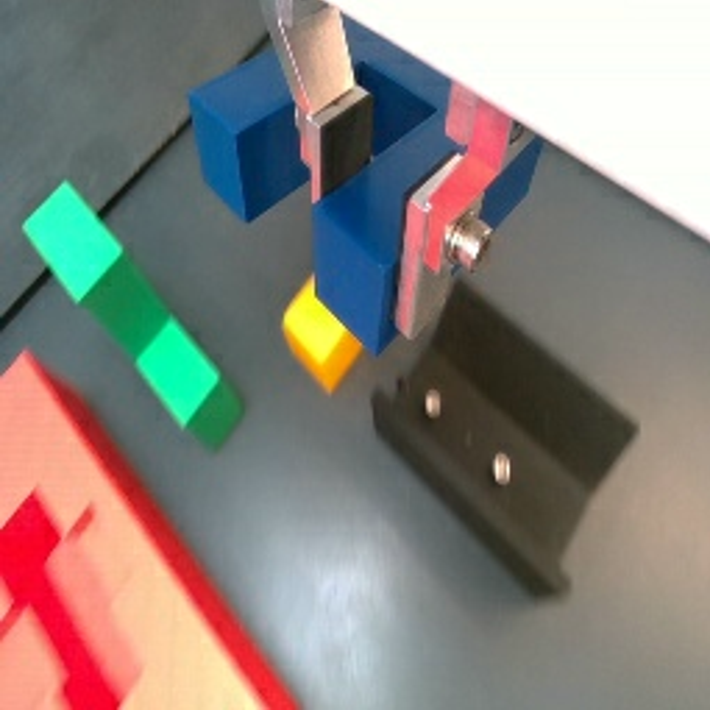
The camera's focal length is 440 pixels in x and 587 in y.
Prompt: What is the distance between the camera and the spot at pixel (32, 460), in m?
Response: 0.244m

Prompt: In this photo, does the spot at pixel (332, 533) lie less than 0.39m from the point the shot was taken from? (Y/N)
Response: Y

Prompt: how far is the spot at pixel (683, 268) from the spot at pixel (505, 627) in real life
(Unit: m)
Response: 0.225m

